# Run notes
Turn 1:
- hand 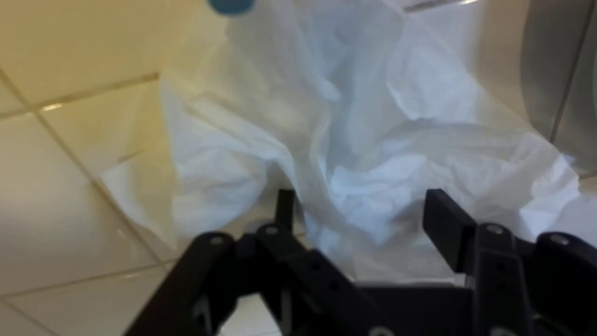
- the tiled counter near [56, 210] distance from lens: 17.6 cm
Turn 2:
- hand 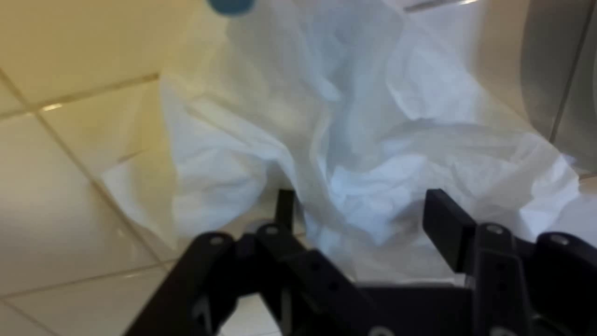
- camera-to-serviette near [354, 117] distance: 14.0 cm
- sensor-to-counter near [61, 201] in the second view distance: 17.2 cm
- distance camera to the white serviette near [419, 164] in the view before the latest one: 15.4 cm
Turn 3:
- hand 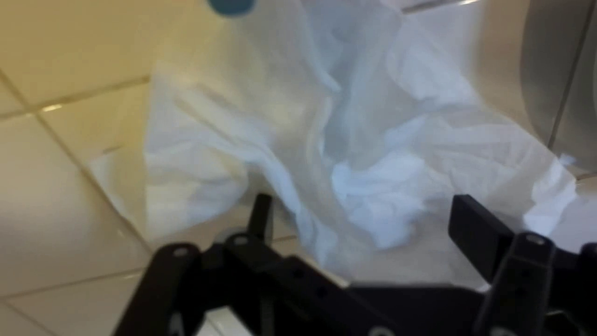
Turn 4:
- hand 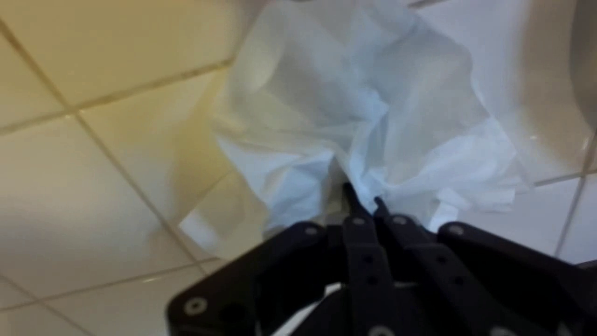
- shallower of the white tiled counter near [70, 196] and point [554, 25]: point [554, 25]
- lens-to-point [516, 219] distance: 20.3 cm
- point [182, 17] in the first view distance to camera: 12.1 cm
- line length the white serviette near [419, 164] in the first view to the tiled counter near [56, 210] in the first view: 18.2 cm
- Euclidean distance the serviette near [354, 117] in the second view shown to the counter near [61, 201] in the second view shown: 15.0 cm
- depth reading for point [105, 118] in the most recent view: 14.3 cm
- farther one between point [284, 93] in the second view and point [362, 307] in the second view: point [284, 93] in the second view
